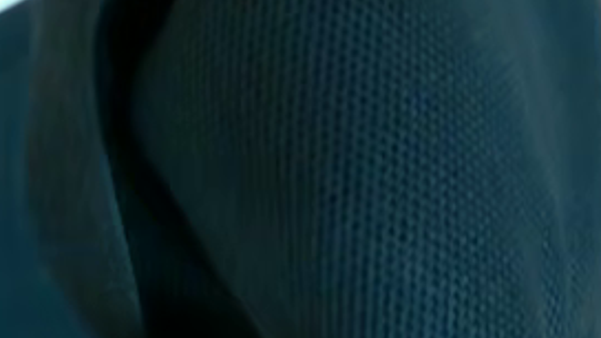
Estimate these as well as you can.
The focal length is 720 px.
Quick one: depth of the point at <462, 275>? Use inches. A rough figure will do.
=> The depth is 3in.
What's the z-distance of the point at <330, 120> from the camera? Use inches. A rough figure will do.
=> Roughly 3in from the viewpoint.
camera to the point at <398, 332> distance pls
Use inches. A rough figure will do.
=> Around 3in.
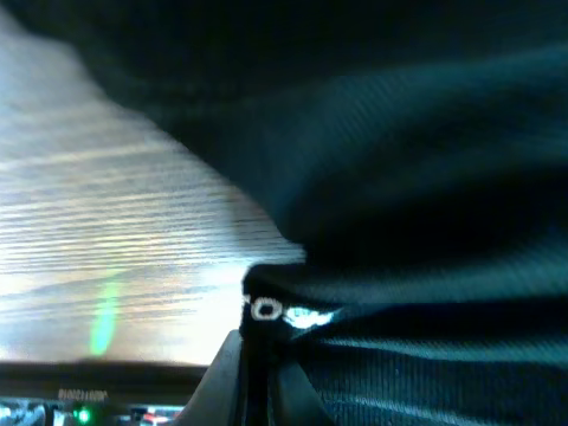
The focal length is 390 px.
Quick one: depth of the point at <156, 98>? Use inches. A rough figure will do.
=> The depth is 2in.
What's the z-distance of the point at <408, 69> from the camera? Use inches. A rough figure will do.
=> Roughly 2in from the viewpoint.
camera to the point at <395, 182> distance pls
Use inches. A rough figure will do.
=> Around 3in.
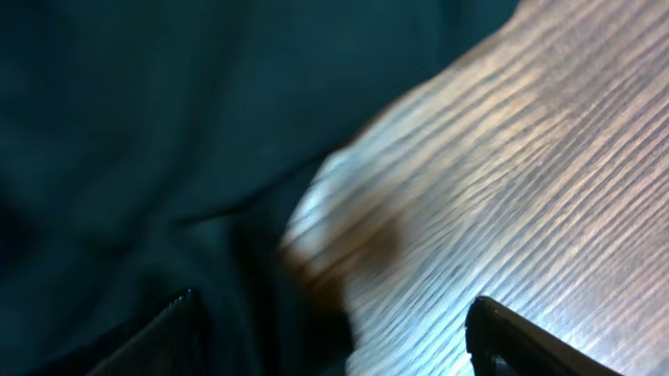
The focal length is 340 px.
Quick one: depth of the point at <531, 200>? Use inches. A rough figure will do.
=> The depth is 5in.
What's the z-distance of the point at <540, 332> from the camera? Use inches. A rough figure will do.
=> Roughly 3in from the viewpoint.
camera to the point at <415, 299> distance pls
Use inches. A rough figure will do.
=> Around 5in.
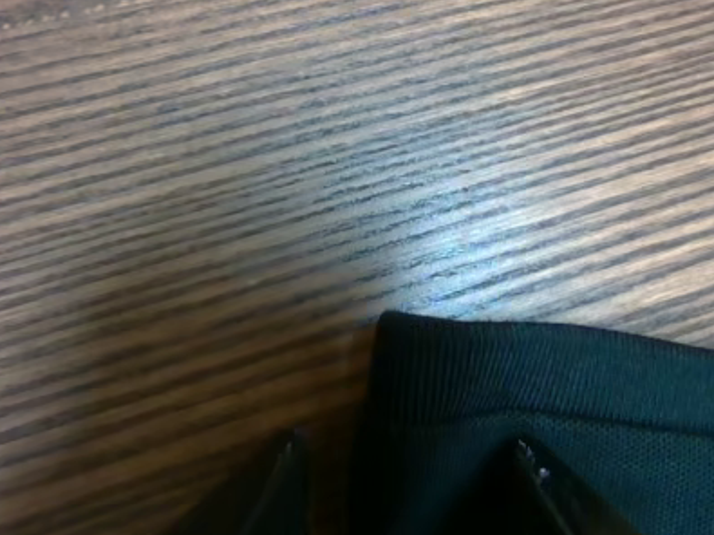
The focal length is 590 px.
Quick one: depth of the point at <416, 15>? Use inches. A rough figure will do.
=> The depth is 4in.
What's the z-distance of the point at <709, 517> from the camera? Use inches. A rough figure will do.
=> Roughly 4in from the viewpoint.
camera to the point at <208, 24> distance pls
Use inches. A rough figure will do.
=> Around 4in.
